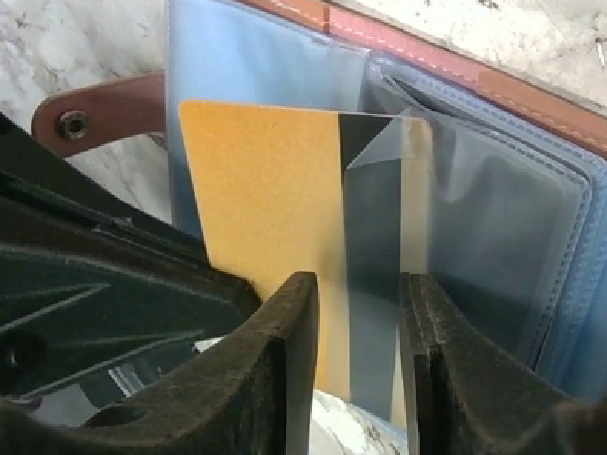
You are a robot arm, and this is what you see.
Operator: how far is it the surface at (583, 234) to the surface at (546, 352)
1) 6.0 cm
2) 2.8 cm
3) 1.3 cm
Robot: 2
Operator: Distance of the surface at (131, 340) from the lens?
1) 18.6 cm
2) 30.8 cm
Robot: 1
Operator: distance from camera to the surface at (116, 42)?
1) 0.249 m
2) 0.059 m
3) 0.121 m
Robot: 1
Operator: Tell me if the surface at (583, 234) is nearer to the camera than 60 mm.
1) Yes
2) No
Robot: 2
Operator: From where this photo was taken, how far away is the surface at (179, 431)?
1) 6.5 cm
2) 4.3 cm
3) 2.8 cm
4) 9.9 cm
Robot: 1
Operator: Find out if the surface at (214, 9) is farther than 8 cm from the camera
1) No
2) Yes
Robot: 2
